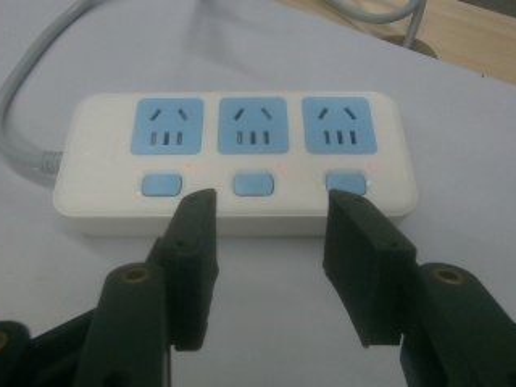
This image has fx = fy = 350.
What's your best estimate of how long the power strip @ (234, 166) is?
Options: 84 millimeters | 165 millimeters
165 millimeters
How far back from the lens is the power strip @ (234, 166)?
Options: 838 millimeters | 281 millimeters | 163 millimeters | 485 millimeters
163 millimeters
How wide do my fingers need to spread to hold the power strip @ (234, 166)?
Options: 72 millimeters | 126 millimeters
72 millimeters
